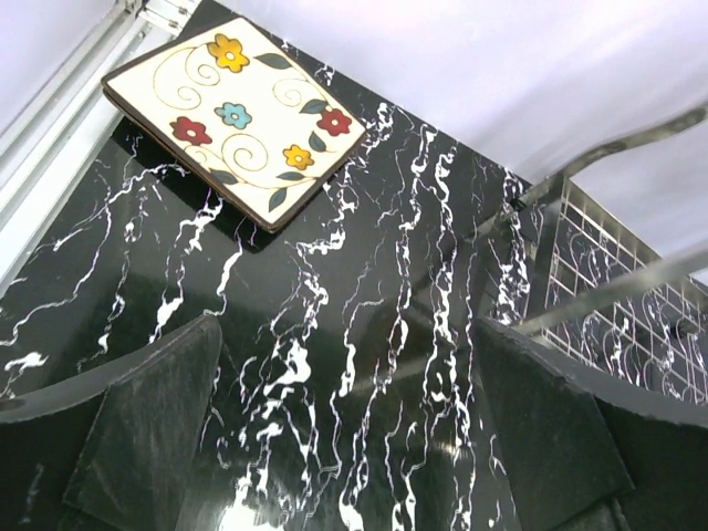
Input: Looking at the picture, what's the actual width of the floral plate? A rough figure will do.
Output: Maybe 215 mm.
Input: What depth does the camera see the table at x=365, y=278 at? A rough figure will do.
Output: About 481 mm from the camera.
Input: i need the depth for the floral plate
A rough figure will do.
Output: It's about 460 mm away.
